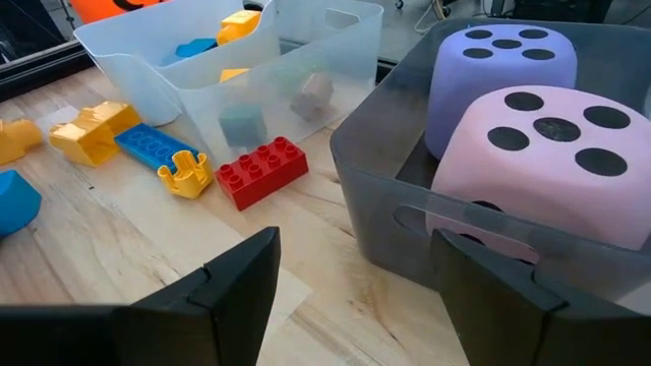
**Of the pink die seen at column 547, row 157 or the red block seen at column 268, row 168, which would a left-moving sweep hit last?**
the red block

**If a pointer landed on the red block seen at column 268, row 168 when it was meant for the pink die seen at column 547, row 157, which direction would correct it, right or left?**
right

**If the image were rotated 180 degrees, which side would the purple die seen at column 493, row 57 be on, left or right?**
left

**Suppose a cable pulls the purple die seen at column 493, row 57 and the pink die seen at column 547, row 157 toward the lens at the same speed. Does the pink die seen at column 547, row 157 arrive first?**
yes

**Taking x to grow rightward, would the offset dx = x_centre - x_object for the purple die seen at column 493, row 57 be positive or negative?**
negative

